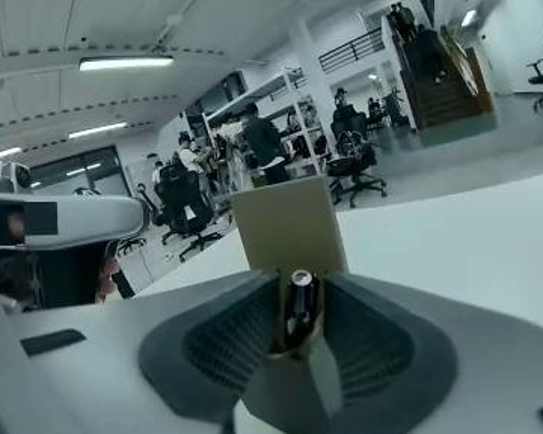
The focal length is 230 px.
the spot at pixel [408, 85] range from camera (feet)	10.4
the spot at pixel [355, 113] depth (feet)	7.7
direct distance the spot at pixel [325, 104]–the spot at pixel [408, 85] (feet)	6.6
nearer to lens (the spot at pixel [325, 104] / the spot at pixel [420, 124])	spot at pixel [325, 104]
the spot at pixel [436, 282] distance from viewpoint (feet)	0.6
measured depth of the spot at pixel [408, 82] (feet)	10.3
